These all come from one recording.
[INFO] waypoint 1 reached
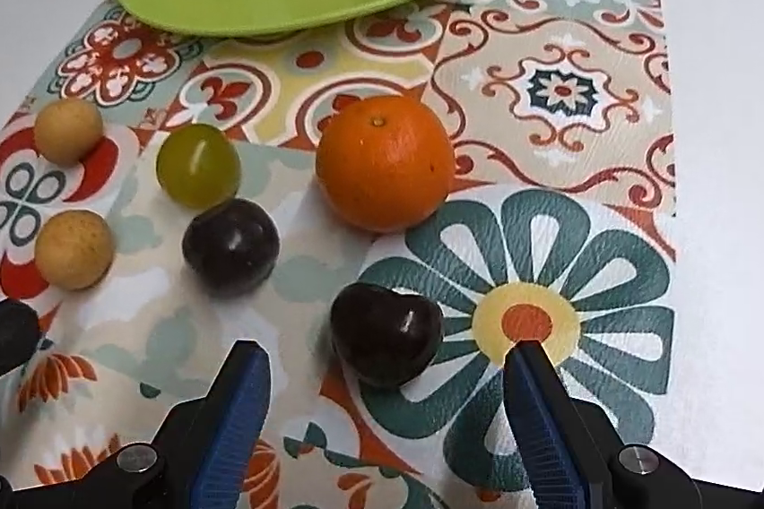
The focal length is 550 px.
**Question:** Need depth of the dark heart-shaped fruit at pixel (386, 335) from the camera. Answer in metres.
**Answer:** 0.129 m.

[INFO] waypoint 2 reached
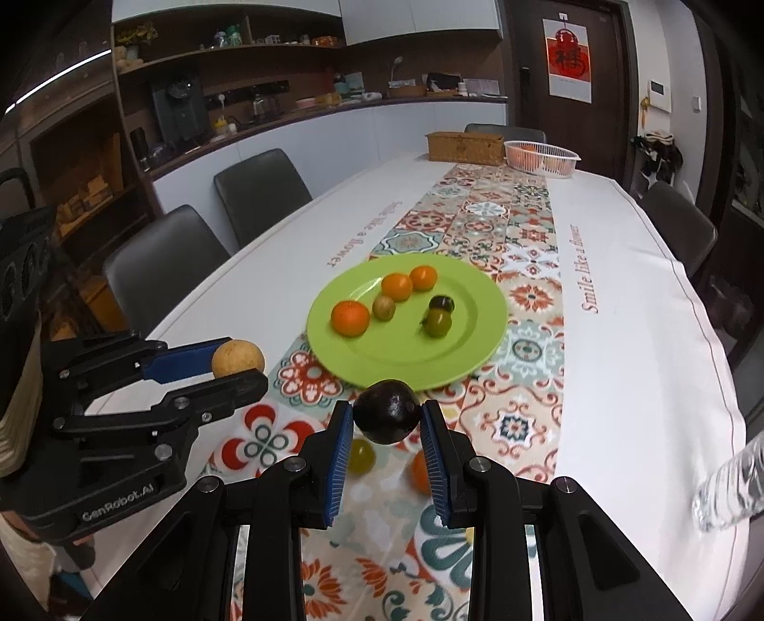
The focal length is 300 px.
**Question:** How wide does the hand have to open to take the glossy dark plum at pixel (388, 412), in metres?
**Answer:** 0.028 m.

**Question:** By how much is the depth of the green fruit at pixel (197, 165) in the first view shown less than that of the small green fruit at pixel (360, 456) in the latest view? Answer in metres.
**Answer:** 0.038 m.

